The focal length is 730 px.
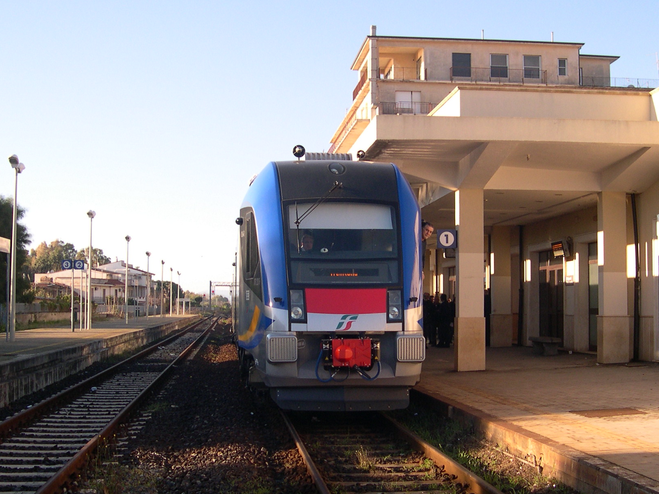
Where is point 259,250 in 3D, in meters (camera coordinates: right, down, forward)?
(-0.88, 0.05, 9.14)

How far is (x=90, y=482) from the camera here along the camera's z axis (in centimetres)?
658

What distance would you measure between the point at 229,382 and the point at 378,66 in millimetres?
33356

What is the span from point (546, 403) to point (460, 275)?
16.4 ft

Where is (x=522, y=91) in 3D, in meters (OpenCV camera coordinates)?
(3.98, -3.22, 15.04)

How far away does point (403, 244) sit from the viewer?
29.9 feet

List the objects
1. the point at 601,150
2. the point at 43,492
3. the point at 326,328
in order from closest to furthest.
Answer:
the point at 43,492 → the point at 326,328 → the point at 601,150

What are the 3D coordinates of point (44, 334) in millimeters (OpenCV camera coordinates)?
(-10595, 3240, 26853)

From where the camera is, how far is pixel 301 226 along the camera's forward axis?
910 cm

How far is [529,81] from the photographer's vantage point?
47559mm

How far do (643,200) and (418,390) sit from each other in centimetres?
713

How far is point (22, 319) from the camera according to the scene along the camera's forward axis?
37.6 metres

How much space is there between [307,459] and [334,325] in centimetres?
184

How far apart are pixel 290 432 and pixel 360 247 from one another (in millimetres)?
2450

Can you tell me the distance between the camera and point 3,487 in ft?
21.5

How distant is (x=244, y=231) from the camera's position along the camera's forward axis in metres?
10.5

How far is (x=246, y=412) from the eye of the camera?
1096 centimetres

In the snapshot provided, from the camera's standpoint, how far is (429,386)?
11.8 m

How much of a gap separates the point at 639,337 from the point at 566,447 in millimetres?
9572

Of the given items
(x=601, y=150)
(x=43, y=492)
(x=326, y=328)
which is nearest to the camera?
(x=43, y=492)

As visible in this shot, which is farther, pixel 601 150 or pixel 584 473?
pixel 601 150

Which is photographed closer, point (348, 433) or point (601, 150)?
point (348, 433)

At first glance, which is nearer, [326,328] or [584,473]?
[584,473]
